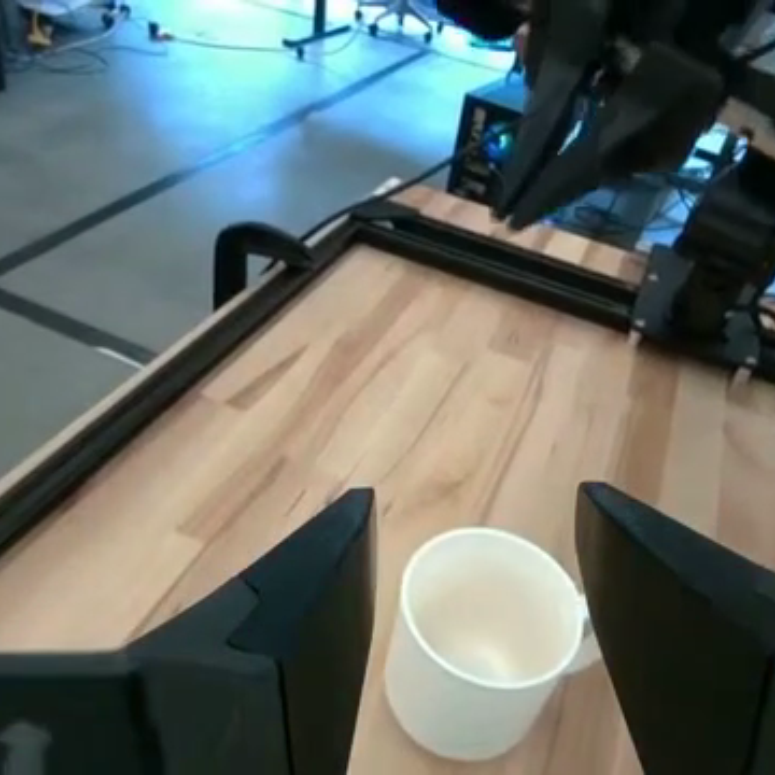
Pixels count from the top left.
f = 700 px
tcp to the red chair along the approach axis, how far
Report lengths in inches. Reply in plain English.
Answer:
I can't tell, because I don't see any red chair.
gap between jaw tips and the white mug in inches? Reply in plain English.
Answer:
It measures 12.1 inches.
